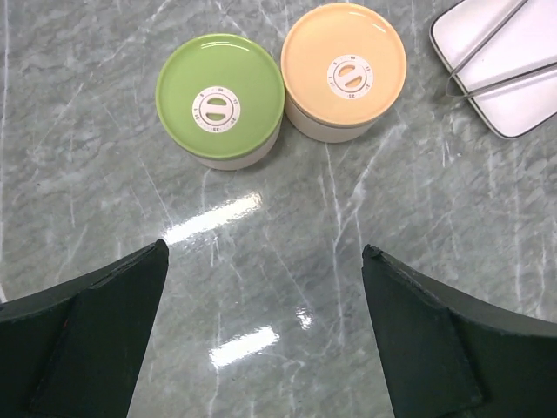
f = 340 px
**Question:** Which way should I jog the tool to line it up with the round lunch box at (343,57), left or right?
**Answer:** right

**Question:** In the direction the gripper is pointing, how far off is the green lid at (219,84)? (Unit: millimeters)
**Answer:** 202 mm

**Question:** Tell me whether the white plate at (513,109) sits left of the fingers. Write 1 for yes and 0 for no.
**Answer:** 0

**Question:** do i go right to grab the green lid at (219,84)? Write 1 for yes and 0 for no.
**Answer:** 0

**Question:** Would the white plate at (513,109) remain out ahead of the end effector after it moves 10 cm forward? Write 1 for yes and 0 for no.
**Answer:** 1

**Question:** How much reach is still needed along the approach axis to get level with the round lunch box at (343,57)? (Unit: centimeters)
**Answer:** 22.4 cm

